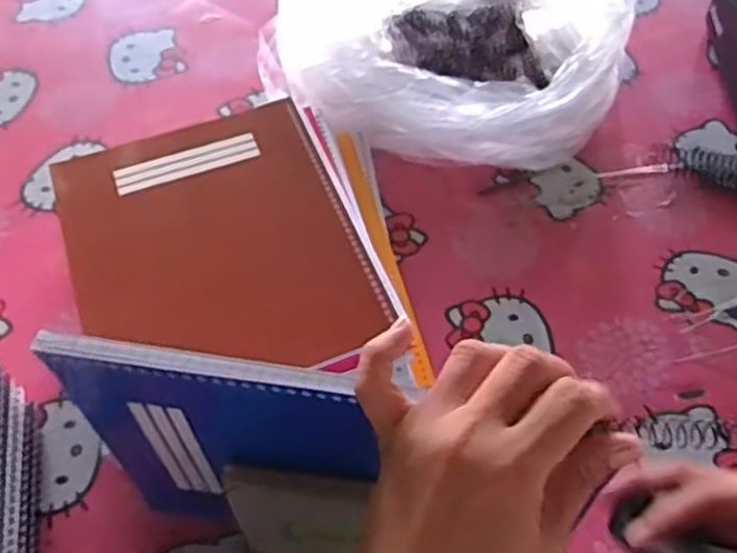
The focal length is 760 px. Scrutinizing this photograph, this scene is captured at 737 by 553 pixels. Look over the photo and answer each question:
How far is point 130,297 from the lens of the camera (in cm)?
54.6

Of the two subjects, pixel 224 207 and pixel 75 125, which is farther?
pixel 75 125

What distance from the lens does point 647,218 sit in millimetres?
612

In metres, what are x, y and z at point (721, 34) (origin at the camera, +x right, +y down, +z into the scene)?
(0.332, -0.227, 0.694)

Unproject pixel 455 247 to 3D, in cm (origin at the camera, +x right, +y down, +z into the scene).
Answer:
(7.0, -2.3, 60.4)

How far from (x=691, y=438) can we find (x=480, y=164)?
27.9cm

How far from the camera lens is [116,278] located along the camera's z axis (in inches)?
21.79

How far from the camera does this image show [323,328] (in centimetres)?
52.9

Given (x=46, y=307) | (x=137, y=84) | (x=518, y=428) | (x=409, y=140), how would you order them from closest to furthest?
(x=518, y=428) < (x=46, y=307) < (x=409, y=140) < (x=137, y=84)

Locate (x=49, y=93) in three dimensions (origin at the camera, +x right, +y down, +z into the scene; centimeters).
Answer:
(-29.8, -17.2, 72.5)

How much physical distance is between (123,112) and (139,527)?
15.05 inches

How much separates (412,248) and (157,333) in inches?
7.95

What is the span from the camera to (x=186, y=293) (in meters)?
0.553

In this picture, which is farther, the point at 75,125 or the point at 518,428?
the point at 75,125

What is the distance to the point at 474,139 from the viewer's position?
0.648 m

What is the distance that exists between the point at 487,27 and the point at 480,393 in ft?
1.827

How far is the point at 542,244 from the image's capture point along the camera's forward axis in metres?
0.602

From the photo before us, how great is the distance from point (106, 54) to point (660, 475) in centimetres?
62.9

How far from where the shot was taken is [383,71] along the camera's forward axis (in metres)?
0.649

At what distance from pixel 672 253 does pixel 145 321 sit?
0.402m

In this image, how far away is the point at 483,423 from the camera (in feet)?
0.891

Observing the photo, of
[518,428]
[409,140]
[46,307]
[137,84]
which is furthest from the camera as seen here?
[137,84]

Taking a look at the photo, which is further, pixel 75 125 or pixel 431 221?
pixel 75 125
